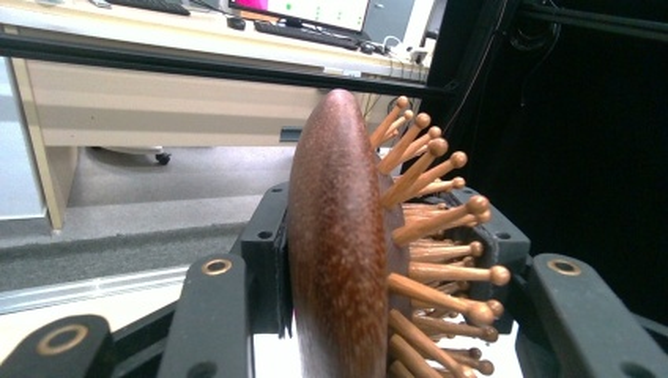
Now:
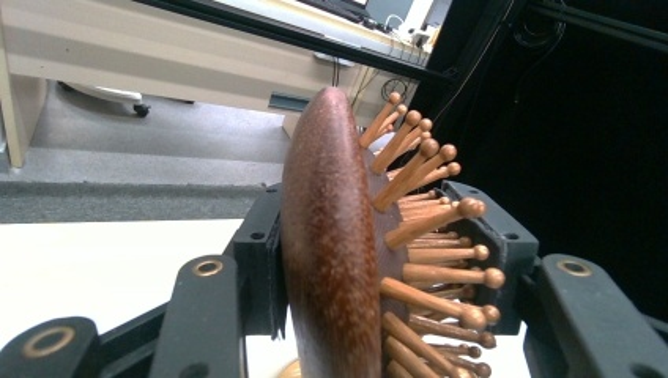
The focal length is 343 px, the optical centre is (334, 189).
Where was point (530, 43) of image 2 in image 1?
[527, 47]
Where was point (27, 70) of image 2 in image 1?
[60, 140]
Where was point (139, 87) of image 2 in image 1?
[158, 141]
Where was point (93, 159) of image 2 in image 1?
[124, 212]
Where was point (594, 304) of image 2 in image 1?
on the gripper
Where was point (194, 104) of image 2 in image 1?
[211, 148]
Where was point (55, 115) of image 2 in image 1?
[87, 175]
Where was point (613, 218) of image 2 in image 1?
[641, 212]
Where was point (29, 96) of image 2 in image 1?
[62, 160]
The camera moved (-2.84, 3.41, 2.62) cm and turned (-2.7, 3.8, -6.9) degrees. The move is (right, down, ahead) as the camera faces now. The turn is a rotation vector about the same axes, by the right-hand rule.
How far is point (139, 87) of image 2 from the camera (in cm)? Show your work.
Match in image 1: (158, 141)
Lens distortion: small
With the camera's turn undone = (158, 141) rotated by (2.7, -3.8, 6.9) degrees = (135, 99)
Parallax in y = 99 - 87 = 12 px
Pixels from centre = 99 - 189 = -90 px
Depth = (focal length × move down - pixels from centre × move ahead) / parallax = (343 × 3.41 - (-90) × 2.62) / 12 = (1169.63 - (-235.8)) / 12 = 1405.43 / 12 = 117.1 cm
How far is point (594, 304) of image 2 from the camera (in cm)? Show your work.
Match in image 1: it moves with the camera, so can't triangulate
Depth by eye ≈ 6.4 cm
